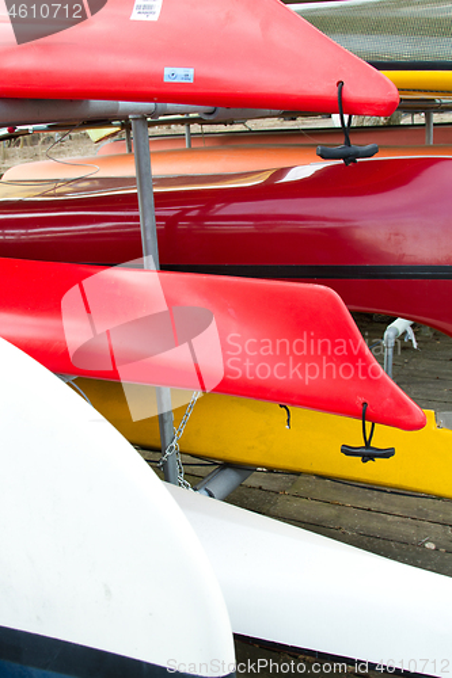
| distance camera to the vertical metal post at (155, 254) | 2.5 m. |
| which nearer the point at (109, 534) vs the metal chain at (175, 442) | The point at (109, 534). |
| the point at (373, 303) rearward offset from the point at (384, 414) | 0.6 m. |
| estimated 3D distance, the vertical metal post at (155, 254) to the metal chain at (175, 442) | 0.5 m. |
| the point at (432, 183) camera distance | 2.8 m. |
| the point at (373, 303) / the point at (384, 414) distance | 0.7 m. |
